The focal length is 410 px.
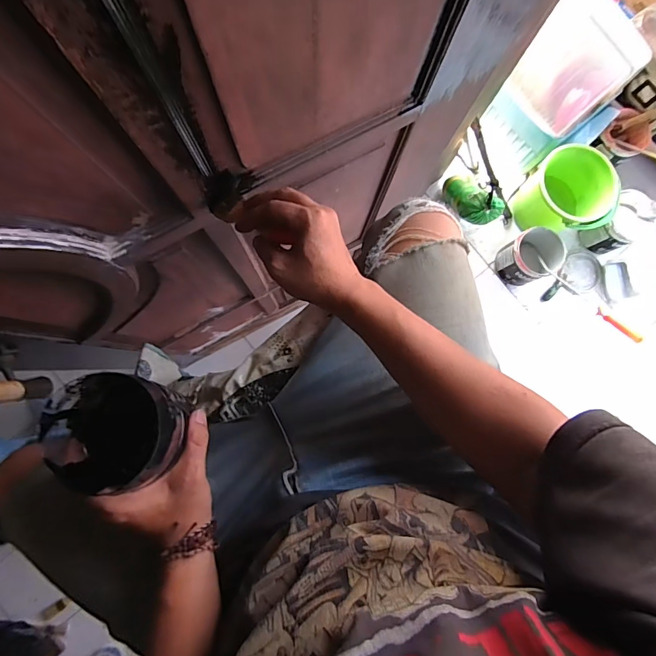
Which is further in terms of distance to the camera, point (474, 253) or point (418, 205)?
point (474, 253)

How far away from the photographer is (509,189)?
5.530 ft

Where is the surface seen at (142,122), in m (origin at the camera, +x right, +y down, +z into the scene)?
(-0.136, -0.150, 0.301)

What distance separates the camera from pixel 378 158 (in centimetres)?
61.6

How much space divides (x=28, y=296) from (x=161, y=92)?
12.44 inches

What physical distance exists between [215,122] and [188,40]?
0.291 feet

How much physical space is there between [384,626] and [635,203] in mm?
1747

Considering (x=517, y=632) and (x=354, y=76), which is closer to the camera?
(x=517, y=632)

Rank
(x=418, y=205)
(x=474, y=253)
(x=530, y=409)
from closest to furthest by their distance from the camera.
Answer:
(x=530, y=409), (x=418, y=205), (x=474, y=253)

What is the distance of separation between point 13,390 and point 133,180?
13.36 inches

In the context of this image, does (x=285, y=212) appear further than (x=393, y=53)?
No

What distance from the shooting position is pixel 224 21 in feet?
0.88

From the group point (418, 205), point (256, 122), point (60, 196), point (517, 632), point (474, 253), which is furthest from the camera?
point (474, 253)

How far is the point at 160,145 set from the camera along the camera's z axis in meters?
0.34

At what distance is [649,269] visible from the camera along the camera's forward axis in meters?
1.53

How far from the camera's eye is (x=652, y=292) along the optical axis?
1538mm

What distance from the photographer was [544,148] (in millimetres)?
1461

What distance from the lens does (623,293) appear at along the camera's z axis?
1551 mm

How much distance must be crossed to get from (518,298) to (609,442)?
1.46 metres

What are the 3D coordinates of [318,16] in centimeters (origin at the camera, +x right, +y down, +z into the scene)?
(-0.7, -22.8, 30.0)

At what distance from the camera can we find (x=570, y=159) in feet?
4.95

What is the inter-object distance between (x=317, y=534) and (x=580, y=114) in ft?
5.35

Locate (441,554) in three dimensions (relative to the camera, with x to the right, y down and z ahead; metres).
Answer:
(0.076, 0.152, 0.272)
